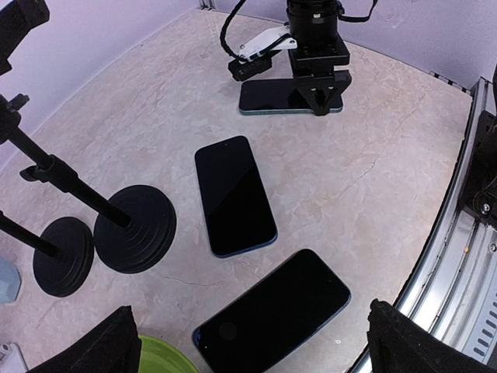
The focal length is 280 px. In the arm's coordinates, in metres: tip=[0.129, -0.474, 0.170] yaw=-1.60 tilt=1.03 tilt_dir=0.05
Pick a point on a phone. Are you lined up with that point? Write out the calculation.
Phone: pixel (293, 301)
Where the gripper would land if lowered straight down: (275, 334)
Offset right in the picture ≈ 0.018 m
Offset up in the picture ≈ 0.032 m
Picture right, in the arm's axes = (cos(yaw), sin(yaw)) = (cos(-1.60), sin(-1.60)) = (-0.029, -1.000)
Picture up, in the arm's axes = (-sin(yaw), cos(yaw)) = (1.000, -0.029)
Move = offset right × picture right + offset up × picture up = 0.018 × (-0.029, -1.000) + 0.032 × (1.000, -0.029) = (0.031, -0.019) m
Target = tip + move = (0.129, -0.474) + (0.031, -0.019) = (0.160, -0.493) m
Length of the move = √(0.031² + (-0.019)²) = 0.036 m
Lined up (within 0.02 m)? 0.036 ≥ 0.02, so no
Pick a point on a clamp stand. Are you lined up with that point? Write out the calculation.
Clamp stand: pixel (135, 224)
Where the gripper would land if lowered straight down: (275, 334)
Offset right in the picture ≈ -0.150 m
Offset up in the picture ≈ 0.115 m
Picture right, in the arm's axes = (cos(yaw), sin(yaw)) = (cos(-1.60), sin(-1.60)) = (-0.029, -1.000)
Picture up, in the arm's axes = (-sin(yaw), cos(yaw)) = (1.000, -0.029)
Move = offset right × picture right + offset up × picture up = -0.150 × (-0.029, -1.000) + 0.115 × (1.000, -0.029) = (0.119, 0.147) m
Target = tip + move = (0.129, -0.474) + (0.119, 0.147) = (0.248, -0.327) m
Length of the move = √(0.119² + 0.147²) = 0.189 m
Lined up (within 0.02 m)? 0.189 ≥ 0.02, so no
